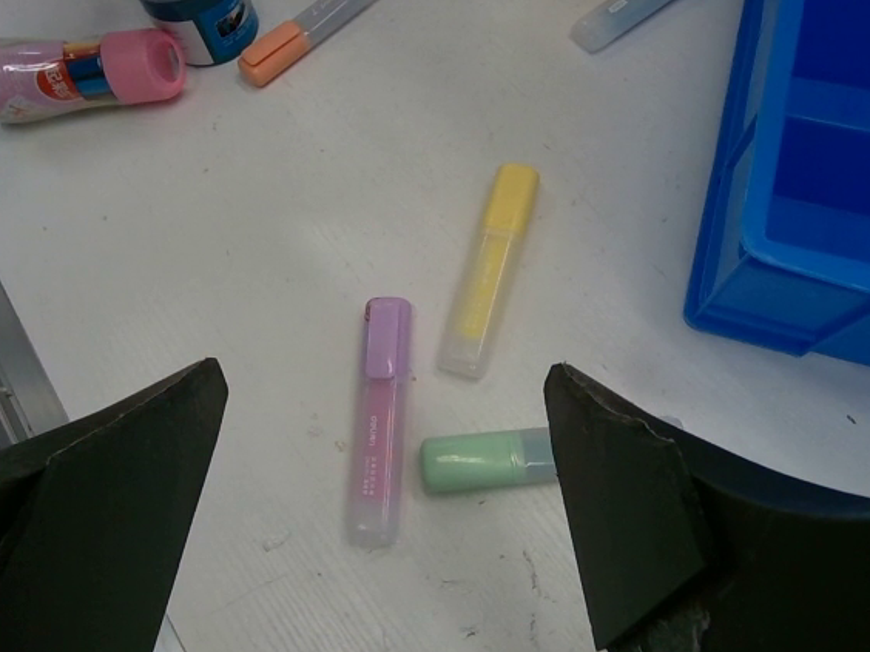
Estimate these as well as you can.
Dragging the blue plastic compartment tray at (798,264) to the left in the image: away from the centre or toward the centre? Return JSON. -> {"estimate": "toward the centre"}
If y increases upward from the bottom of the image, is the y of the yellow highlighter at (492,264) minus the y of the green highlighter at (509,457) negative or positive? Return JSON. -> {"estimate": "positive"}
